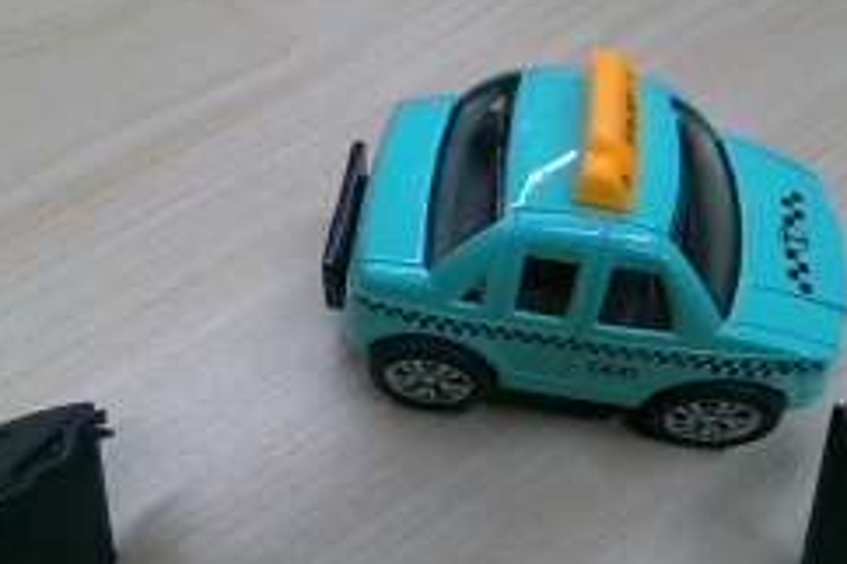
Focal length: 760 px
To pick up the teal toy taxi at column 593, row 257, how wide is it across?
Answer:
About 4.2 centimeters.
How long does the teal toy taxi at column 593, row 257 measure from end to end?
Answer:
Best guess, 6.7 centimeters.
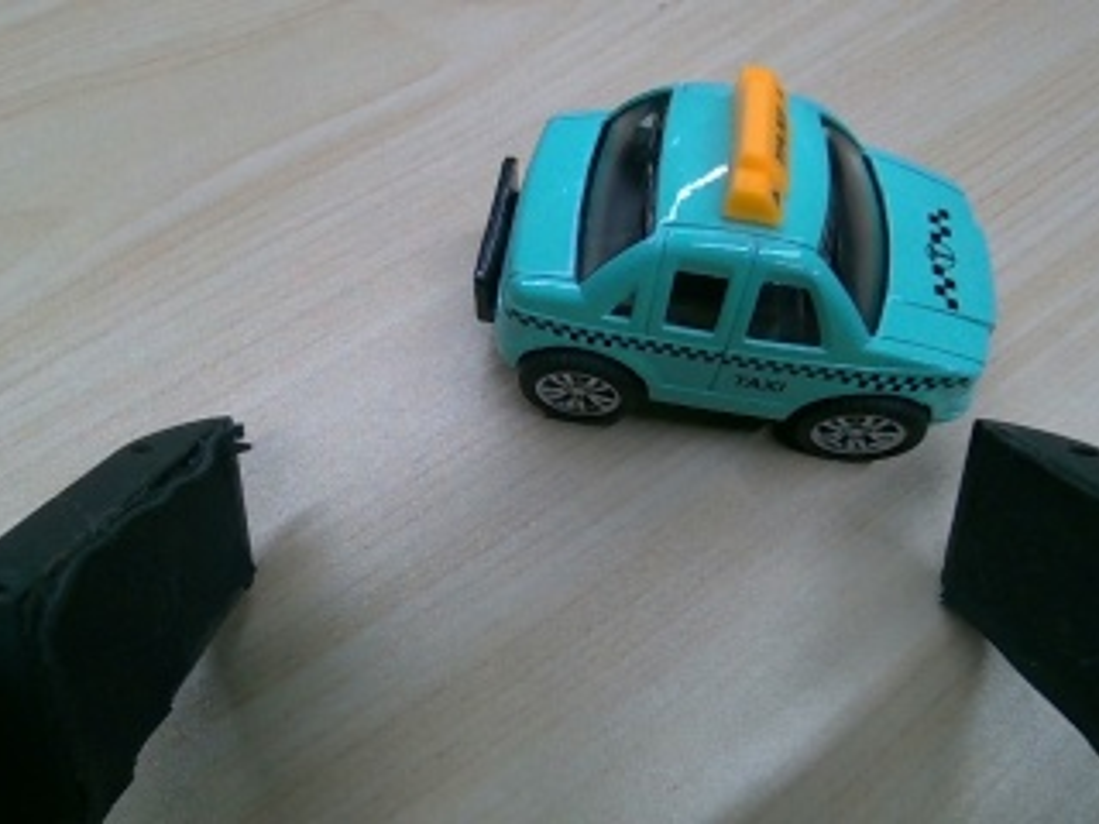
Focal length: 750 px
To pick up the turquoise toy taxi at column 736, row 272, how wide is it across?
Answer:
About 4.2 centimeters.
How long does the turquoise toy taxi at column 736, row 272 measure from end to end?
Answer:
Best guess, 6.7 centimeters.
